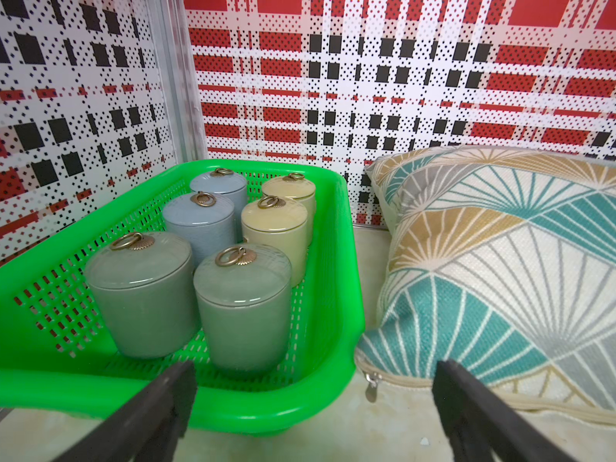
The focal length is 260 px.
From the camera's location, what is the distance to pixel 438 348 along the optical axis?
0.147 meters

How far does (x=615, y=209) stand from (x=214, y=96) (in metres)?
0.516

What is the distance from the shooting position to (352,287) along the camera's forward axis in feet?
0.664

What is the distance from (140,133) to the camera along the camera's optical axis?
38.7 centimetres

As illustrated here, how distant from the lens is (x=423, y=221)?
213 millimetres

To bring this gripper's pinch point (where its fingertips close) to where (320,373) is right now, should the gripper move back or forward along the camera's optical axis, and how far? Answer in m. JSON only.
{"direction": "forward", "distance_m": 0.050}

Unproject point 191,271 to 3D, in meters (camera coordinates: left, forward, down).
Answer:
(0.109, 0.244, 0.035)

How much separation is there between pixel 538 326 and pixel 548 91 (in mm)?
428

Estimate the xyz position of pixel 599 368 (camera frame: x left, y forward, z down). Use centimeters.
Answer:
(-15.8, 13.9, 7.0)

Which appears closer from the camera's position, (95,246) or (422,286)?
(422,286)

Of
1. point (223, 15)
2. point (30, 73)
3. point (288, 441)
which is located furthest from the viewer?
point (223, 15)

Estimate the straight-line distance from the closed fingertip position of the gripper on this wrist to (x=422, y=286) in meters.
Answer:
0.102

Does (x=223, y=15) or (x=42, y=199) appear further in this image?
(x=223, y=15)

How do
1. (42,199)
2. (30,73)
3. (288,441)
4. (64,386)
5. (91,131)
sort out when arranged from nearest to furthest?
1. (64,386)
2. (288,441)
3. (30,73)
4. (42,199)
5. (91,131)

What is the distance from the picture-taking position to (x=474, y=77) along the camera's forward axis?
39.7 centimetres

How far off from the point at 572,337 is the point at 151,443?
205 millimetres

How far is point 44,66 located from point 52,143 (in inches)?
2.71

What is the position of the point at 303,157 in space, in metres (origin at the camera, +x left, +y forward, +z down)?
(0.009, 0.495, -0.132)

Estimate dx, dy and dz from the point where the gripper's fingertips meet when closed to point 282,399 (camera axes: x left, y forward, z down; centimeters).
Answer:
(1.4, 3.6, 3.0)

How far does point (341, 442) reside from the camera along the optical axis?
0.636 feet

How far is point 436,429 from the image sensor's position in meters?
0.203

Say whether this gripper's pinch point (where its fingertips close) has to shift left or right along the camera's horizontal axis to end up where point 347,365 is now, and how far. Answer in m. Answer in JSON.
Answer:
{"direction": "right", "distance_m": 0.022}

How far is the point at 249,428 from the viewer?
0.407ft

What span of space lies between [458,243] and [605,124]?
46.5cm

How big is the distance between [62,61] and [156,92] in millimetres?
143

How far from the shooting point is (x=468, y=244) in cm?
17.5
